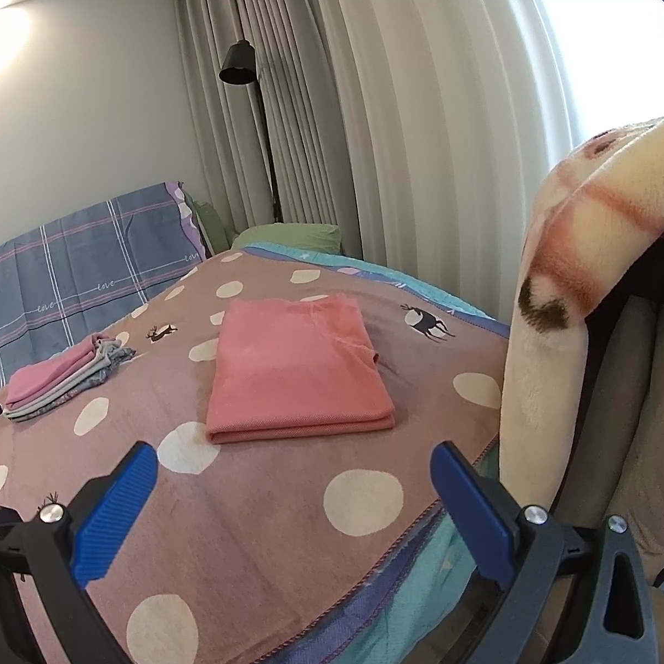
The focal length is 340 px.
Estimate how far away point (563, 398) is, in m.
0.172
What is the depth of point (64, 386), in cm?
44.7
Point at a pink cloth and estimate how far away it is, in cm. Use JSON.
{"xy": [38, 378], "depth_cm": 44.6}
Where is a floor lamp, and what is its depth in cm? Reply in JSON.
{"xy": [238, 68], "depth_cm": 80.5}
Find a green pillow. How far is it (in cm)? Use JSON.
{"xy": [315, 237], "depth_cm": 94.9}
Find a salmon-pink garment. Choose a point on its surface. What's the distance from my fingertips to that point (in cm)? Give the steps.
Where the fingertips would meet: at (297, 439), depth: about 12.9 cm
Salmon-pink garment: at (297, 371), depth: about 36.9 cm
Forward = object depth - fingertip depth = 36.9 - 12.9 = 24.0 cm
Right of the fingertips: about 0.2 cm
Down from the fingertips: about -0.9 cm
Straight-line distance = sqrt(forward^2 + right^2 + down^2) = sqrt(24.0^2 + 0.2^2 + (-0.9)^2) = 24.0 cm
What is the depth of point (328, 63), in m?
0.817
